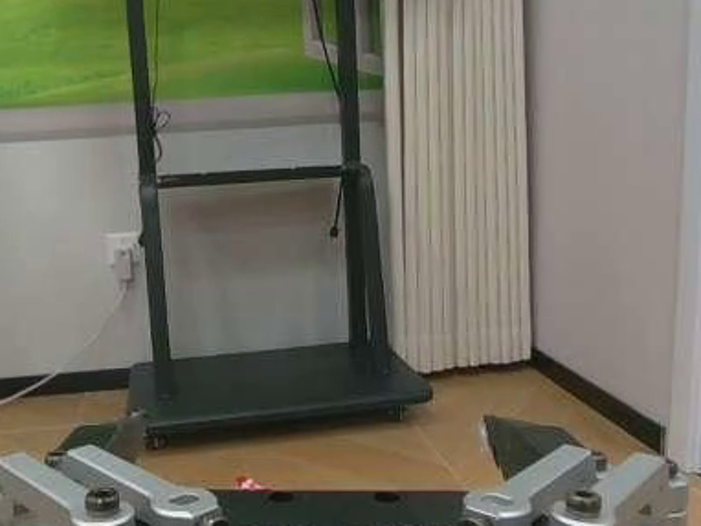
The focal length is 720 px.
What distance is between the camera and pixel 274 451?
5.221 feet

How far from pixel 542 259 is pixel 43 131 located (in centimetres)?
136.7

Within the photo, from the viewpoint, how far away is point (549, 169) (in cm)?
190.0

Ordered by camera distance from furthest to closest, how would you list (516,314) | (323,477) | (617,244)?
1. (516,314)
2. (617,244)
3. (323,477)

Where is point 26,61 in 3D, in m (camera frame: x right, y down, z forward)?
(-0.832, -0.520, 1.771)

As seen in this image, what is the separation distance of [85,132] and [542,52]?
119.6 cm

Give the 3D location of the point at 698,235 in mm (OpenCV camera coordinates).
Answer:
(637, -51, 1388)

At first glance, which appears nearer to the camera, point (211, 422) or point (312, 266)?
point (211, 422)

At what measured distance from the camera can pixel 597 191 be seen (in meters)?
1.718

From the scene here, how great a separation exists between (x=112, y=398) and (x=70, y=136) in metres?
0.714

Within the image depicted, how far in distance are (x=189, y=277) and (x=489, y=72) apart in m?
0.962

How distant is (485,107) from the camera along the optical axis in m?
1.903

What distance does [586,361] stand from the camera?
183.1 centimetres

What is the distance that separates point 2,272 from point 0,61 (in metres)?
0.553

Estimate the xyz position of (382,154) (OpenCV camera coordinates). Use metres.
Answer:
(0.084, -0.300, 2.004)

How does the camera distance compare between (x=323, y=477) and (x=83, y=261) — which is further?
(x=83, y=261)

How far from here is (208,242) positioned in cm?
195.8

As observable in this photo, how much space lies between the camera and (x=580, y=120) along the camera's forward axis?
1745 mm

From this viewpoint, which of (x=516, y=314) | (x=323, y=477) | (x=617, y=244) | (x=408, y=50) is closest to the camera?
(x=323, y=477)

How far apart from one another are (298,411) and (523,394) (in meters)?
0.620

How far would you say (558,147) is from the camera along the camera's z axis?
185.2cm

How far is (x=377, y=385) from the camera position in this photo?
5.700ft

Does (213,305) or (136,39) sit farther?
(213,305)
